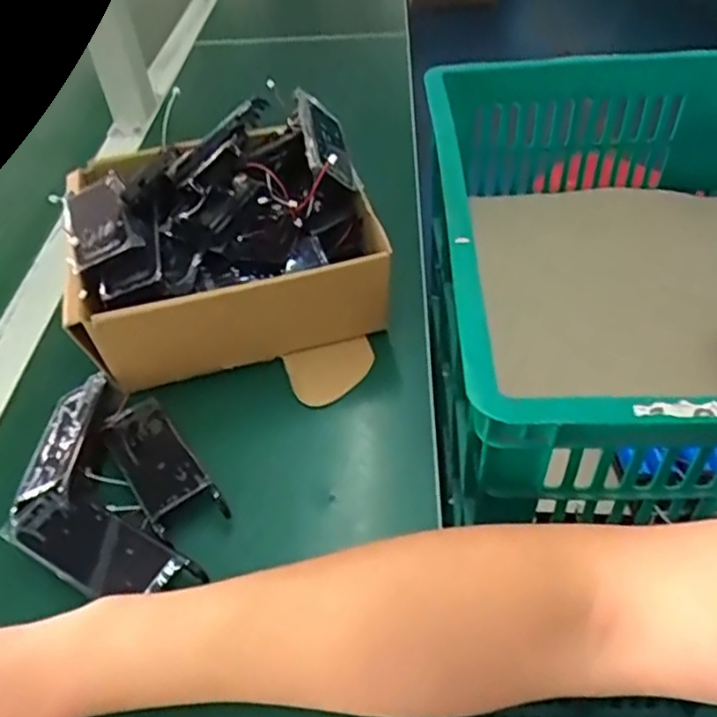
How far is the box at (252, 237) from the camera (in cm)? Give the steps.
Opposite edges: (68, 247), (391, 247)
Real span ≈ 24.2 cm
Span in the image = 391 - 68 = 323 px
Focal length ≈ 640 px
Depth = focal length * real span / span in the image = 640 * 24.2 / 323 = 48.0 cm
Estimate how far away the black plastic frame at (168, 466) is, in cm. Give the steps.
Opposite edges: (154, 398), (224, 515)
Real span ≈ 8.4 cm
Span in the image = sqrt((224 - 154)^2 + (515 - 398)^2) = 136 px
Depth = focal length * real span / span in the image = 640 * 8.4 / 136 = 39.5 cm
